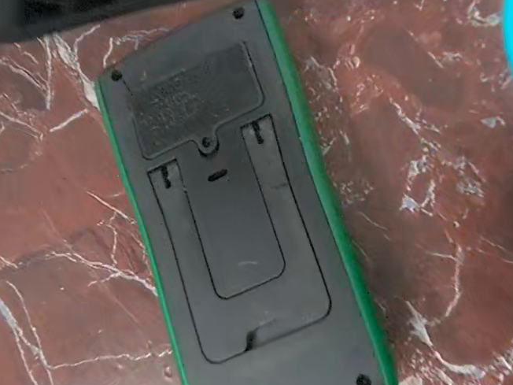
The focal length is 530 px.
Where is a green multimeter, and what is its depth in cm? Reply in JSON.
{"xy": [276, 337], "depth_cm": 19.9}
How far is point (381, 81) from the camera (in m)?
0.246
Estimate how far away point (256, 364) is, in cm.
19.9
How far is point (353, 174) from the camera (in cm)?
24.2
